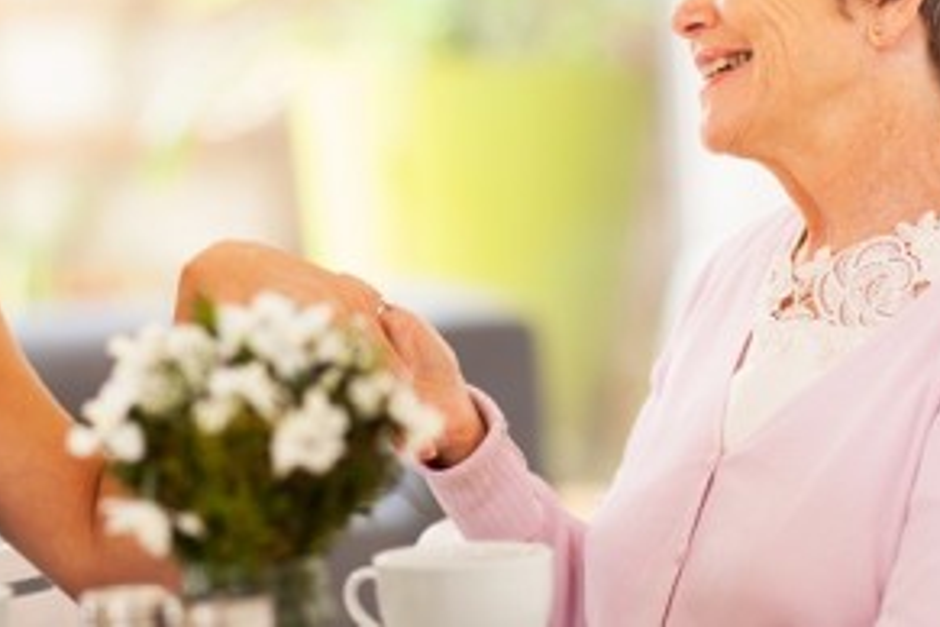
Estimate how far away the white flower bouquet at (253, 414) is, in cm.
180.9
